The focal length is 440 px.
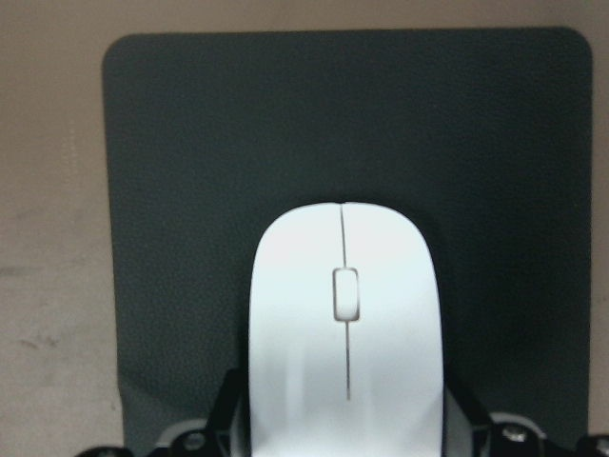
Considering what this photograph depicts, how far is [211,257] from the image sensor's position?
151 millimetres

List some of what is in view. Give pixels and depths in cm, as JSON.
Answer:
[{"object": "black mat", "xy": [190, 144], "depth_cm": 14.8}, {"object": "white mouse", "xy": [344, 334], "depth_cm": 13.0}]

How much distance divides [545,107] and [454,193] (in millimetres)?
43

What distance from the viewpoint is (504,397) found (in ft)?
0.515

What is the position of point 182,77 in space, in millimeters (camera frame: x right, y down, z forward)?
(-41, -50, 147)

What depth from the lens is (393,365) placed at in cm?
13.1

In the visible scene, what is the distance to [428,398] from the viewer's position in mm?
132

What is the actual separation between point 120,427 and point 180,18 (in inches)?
5.54

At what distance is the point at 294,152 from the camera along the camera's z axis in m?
0.150

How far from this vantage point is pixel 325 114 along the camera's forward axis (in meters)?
0.149

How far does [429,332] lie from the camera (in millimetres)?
133

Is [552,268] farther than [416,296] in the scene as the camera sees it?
Yes

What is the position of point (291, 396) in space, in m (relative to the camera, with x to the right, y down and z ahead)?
(-0.004, 0.049, 0.130)

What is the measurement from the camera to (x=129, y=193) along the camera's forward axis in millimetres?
149

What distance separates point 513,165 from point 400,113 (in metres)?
0.043

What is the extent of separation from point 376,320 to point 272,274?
0.110ft

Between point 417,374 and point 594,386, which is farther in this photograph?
point 594,386
